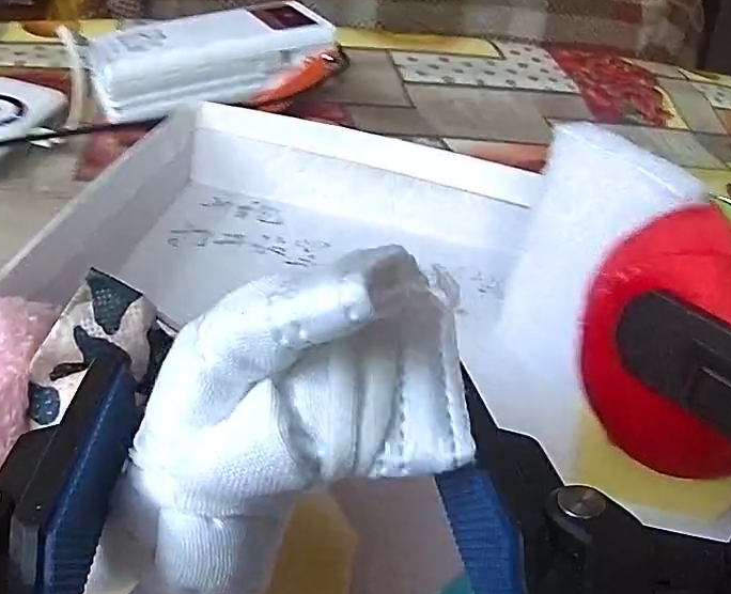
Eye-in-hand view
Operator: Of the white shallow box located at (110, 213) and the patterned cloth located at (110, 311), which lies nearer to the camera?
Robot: patterned cloth
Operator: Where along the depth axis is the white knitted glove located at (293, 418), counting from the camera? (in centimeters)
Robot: 8.1
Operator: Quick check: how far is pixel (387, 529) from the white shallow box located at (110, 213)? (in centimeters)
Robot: 14.6
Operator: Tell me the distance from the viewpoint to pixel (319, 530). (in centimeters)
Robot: 13.3
